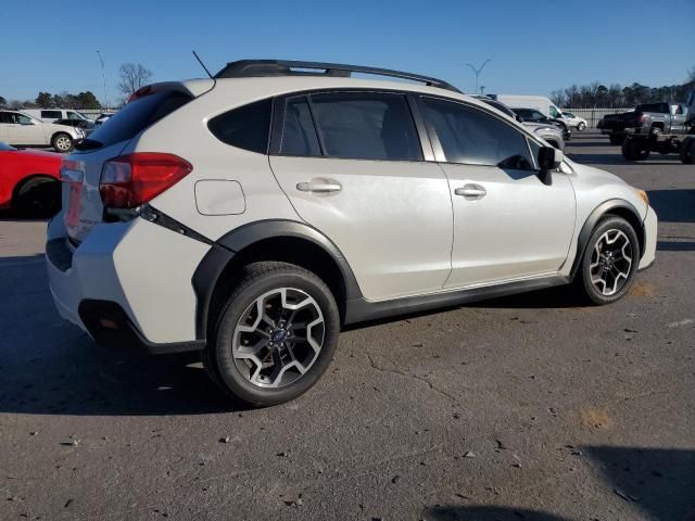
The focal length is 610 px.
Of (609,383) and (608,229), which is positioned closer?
(609,383)

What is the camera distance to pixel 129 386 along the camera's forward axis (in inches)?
142

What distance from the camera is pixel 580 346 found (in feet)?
13.6

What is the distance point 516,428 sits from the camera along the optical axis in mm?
3086

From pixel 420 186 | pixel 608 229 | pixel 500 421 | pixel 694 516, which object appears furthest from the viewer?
pixel 608 229

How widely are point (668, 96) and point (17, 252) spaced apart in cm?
7949

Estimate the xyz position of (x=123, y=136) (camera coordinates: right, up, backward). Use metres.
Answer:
(-1.20, 0.66, -3.25)

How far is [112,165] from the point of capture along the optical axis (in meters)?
3.03

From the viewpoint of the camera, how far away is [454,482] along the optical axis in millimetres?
2633

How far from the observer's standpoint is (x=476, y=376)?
372cm

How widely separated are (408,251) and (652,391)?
1.61 metres

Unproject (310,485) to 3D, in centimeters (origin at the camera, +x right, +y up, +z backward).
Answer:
(-16, -97, -263)

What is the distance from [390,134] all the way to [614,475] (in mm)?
2279

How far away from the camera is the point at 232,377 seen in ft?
10.4

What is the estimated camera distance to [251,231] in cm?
312

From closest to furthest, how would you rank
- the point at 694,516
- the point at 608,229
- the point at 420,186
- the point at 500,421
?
the point at 694,516 < the point at 500,421 < the point at 420,186 < the point at 608,229

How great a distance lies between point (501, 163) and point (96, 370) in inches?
120

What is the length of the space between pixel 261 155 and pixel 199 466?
5.23ft

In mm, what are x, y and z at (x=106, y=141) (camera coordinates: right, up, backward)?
(-1320, 653, -3346)

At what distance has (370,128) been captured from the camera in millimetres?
3771

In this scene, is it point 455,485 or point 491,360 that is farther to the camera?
point 491,360

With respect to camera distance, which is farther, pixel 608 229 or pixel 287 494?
pixel 608 229

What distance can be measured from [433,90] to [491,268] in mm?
1278
